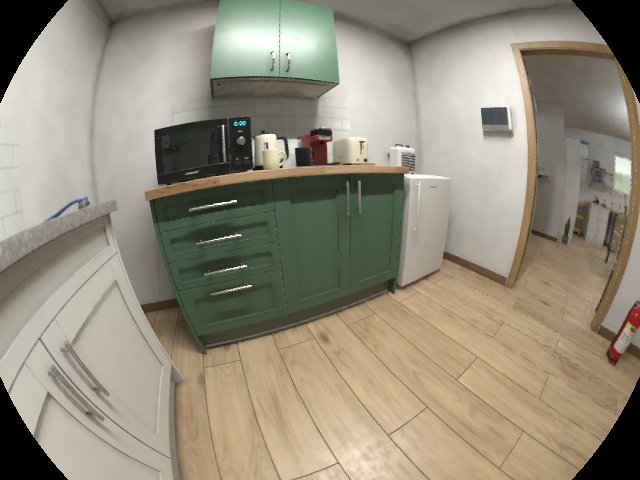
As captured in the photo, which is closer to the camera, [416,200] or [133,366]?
[133,366]

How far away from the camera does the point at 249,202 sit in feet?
2.821

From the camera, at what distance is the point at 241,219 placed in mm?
858

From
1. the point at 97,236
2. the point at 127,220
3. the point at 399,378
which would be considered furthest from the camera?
the point at 127,220

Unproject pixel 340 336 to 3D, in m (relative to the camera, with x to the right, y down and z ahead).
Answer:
(0.118, 0.554, 1.113)

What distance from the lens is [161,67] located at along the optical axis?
79.5 cm

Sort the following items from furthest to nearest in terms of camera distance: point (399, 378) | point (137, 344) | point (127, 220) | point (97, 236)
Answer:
point (127, 220) → point (399, 378) → point (137, 344) → point (97, 236)

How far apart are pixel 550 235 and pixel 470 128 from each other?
2.984 metres

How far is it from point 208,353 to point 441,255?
1.903 meters

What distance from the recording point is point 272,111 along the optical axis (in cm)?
126.9

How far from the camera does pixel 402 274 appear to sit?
1.447 m

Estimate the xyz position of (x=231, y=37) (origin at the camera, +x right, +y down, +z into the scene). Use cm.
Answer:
(-50.9, -116.4, 72.1)

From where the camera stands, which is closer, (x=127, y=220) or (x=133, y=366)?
(x=133, y=366)

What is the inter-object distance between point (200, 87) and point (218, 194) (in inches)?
37.85

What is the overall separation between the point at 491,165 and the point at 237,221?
1932 mm

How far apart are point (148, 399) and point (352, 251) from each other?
3.921 feet

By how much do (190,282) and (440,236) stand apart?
5.773 feet

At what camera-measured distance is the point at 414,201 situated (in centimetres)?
127.8

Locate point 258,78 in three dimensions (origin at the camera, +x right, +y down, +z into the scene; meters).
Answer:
(-0.352, -0.924, 0.914)

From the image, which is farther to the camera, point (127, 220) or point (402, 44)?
point (402, 44)

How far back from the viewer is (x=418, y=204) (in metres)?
1.245

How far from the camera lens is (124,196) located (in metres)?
0.973

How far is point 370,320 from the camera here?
1.223m
